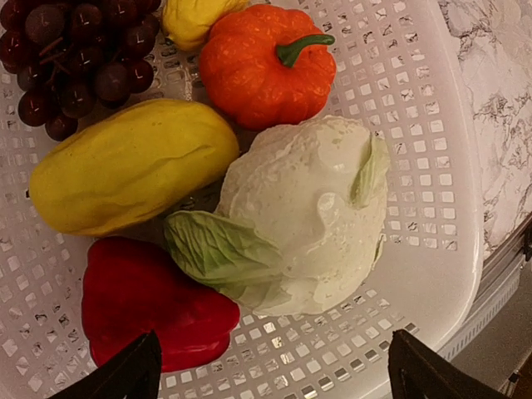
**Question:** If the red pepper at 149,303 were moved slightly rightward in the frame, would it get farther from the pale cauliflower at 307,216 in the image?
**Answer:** no

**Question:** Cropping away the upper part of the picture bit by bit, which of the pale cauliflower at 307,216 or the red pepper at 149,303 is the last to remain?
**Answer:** the red pepper

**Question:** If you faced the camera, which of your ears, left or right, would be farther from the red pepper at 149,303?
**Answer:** left

